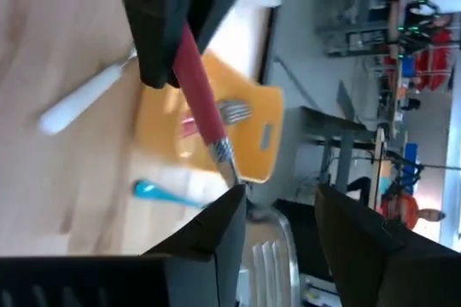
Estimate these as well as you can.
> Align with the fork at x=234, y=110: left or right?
Confirmed: left.
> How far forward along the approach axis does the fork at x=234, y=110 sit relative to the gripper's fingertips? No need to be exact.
32 centimetres from the fingertips.
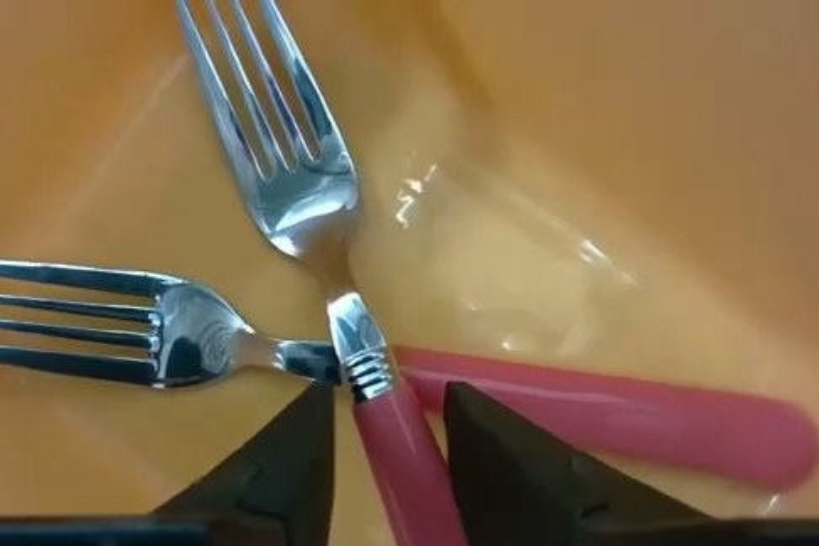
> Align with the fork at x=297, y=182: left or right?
Confirmed: left.
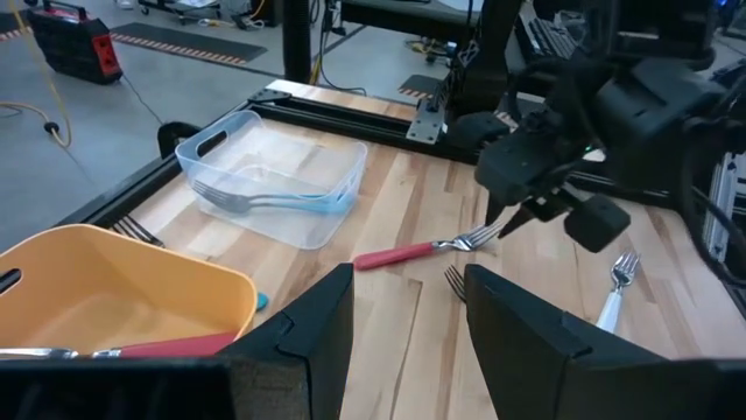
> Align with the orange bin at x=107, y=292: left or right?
Confirmed: left.
